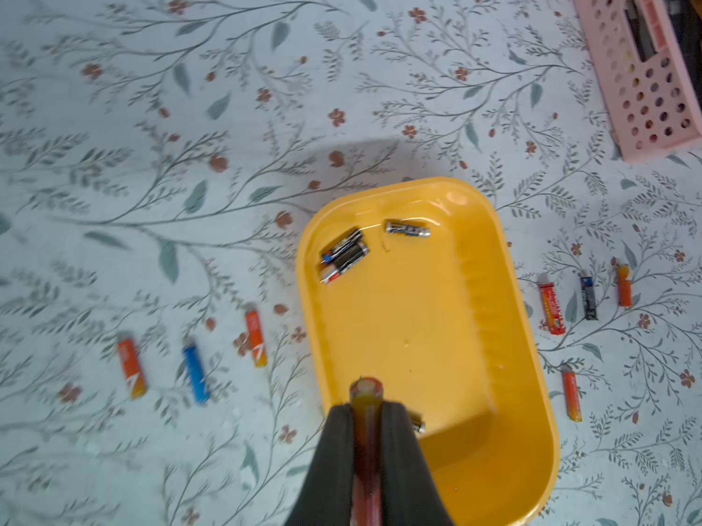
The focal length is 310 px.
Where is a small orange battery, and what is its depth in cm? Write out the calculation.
Position in the image: (136, 384)
Edge pixels: (123, 337), (139, 396)
Size in pixels = √((139 - 123)² + (396 - 337)²) = 61 px
Actual size ≈ 4.5 cm
Depth = focal length · actual size / size in pixels = 310 · 4.5 / 61 = 22.9 cm
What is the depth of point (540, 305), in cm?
30.9
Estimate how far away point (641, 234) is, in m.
0.339
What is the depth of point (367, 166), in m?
0.296
